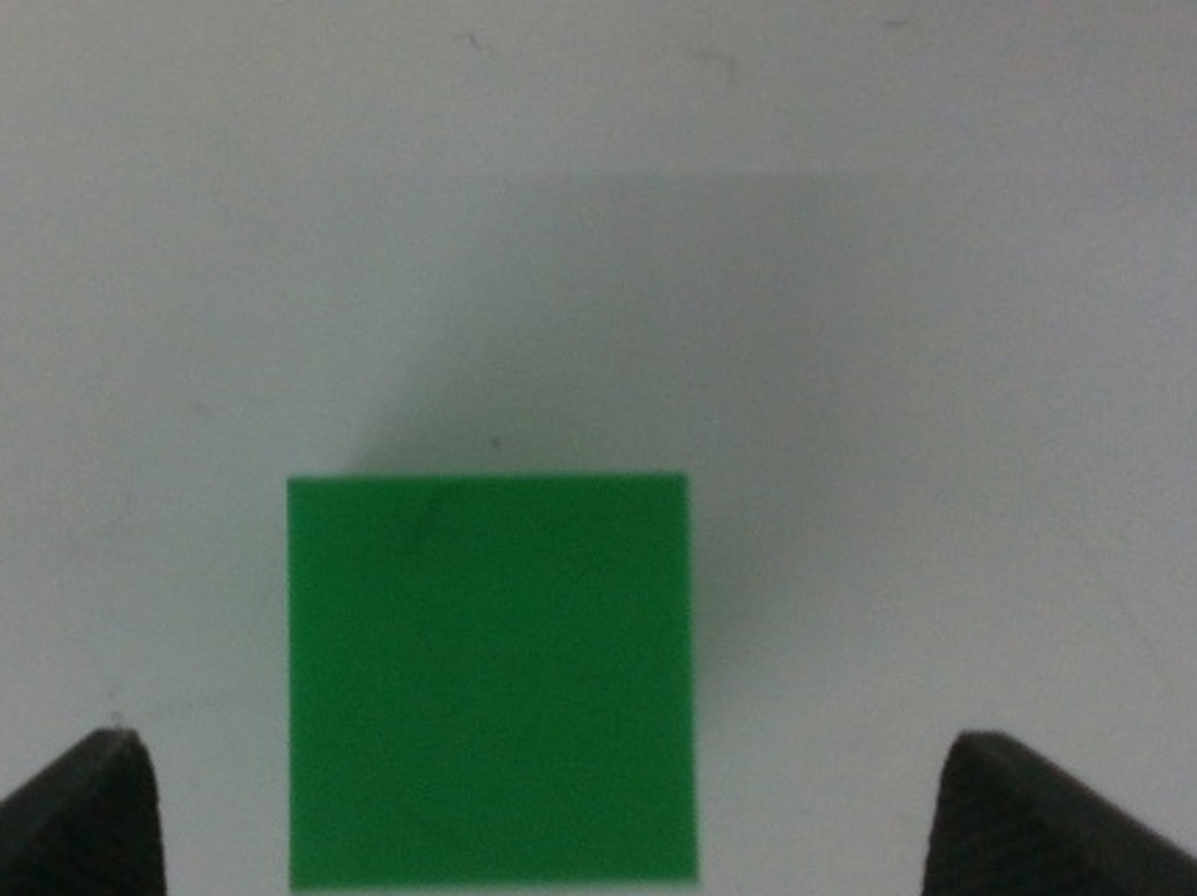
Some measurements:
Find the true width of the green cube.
I'd estimate 5.4 centimeters.
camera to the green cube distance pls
I'd say 15.6 centimeters.
